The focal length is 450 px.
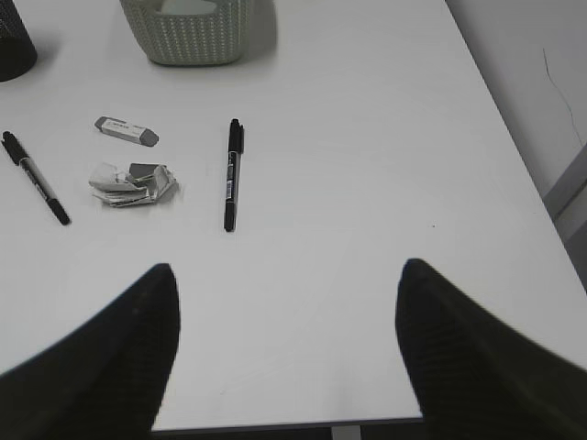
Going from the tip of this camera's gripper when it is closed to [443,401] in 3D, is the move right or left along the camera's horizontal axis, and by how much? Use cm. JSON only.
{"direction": "right", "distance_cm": 3.2}

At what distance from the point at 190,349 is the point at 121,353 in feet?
0.872

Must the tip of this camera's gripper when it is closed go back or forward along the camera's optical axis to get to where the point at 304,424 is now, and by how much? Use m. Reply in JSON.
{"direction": "forward", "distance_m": 0.186}

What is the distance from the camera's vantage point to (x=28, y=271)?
14.47 inches

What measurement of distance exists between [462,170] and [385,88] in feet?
0.458

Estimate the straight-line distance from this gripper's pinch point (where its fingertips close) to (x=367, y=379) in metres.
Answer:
0.233

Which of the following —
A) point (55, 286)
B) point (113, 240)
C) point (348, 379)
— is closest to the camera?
point (348, 379)

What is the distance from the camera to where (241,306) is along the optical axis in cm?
35.5

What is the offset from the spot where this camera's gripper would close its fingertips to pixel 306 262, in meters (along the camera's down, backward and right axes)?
(0.025, -0.259, 0.011)

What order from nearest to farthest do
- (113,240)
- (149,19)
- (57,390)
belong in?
(57,390)
(113,240)
(149,19)

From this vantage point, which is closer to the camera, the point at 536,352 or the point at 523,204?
the point at 536,352

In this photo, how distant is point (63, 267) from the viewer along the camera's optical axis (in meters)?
0.371

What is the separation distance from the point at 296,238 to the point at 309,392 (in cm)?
12.8

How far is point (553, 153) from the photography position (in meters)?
0.469

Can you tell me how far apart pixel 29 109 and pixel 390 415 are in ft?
1.508

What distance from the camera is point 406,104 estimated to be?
509 mm

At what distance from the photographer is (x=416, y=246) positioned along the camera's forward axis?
15.49 inches

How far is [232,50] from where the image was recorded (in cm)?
52.5

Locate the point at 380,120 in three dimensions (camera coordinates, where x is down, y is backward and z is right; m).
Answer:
(-0.090, -0.492, 0.093)

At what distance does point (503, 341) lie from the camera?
0.080 metres

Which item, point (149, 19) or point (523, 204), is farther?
point (149, 19)

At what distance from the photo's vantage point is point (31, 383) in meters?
0.069

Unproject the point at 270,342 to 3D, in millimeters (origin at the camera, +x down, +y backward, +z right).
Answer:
(104, -338, -19)

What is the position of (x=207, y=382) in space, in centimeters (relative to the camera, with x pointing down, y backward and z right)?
(12.7, -32.0, -6.2)

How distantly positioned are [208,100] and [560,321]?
15.62 inches

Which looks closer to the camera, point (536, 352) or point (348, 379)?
point (536, 352)

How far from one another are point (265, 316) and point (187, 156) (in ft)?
0.618
